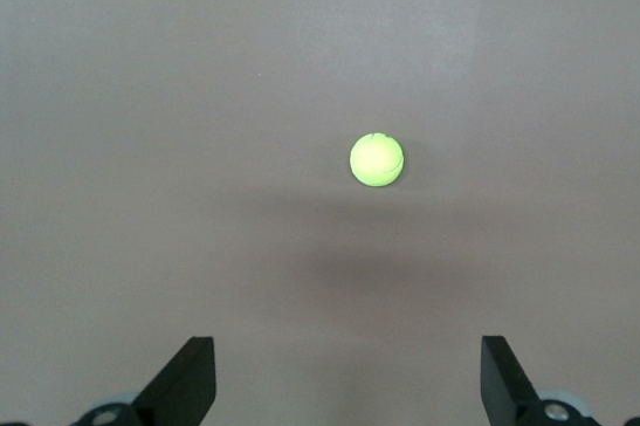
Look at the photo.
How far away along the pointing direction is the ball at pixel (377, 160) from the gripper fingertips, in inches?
about 15.2 inches

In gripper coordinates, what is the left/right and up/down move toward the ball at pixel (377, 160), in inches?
right: 0.3 inches; up: 1.7 inches

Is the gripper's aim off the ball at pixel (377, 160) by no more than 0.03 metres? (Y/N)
N

